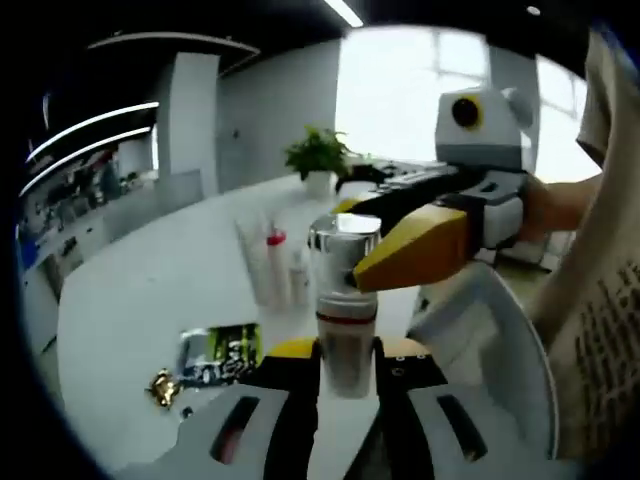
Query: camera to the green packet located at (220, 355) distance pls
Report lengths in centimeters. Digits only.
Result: 25.8
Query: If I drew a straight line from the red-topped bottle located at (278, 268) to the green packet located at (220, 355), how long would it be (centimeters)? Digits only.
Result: 18.0
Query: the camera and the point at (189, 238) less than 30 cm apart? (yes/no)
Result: No
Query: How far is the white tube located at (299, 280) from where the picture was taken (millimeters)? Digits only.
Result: 341
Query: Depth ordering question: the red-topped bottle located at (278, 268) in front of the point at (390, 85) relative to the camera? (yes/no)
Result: Yes
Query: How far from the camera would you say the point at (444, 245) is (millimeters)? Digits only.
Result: 73
